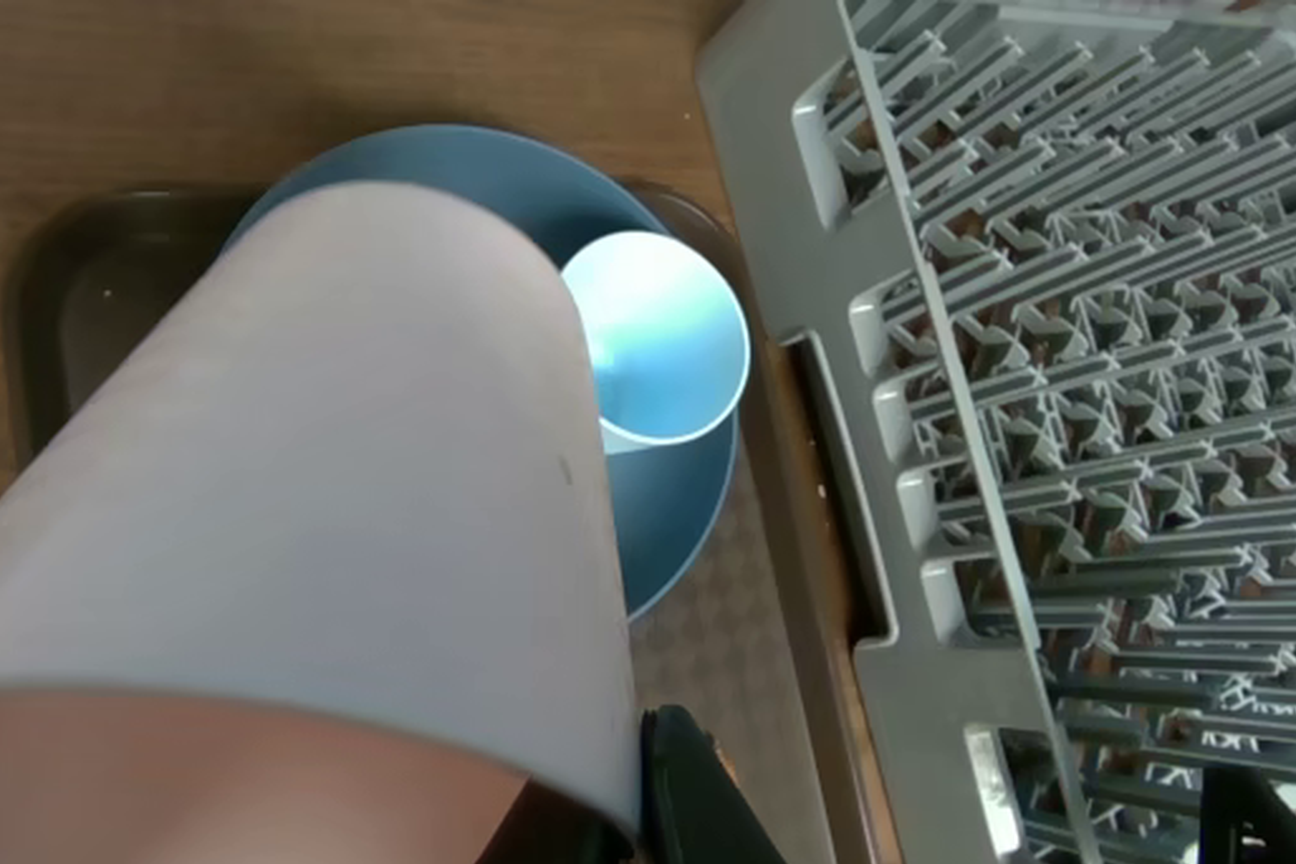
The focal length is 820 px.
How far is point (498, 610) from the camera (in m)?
0.081
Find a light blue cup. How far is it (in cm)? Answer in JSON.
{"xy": [660, 314], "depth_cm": 31.0}
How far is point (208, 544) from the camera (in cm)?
7.4
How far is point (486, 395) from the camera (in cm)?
10.1
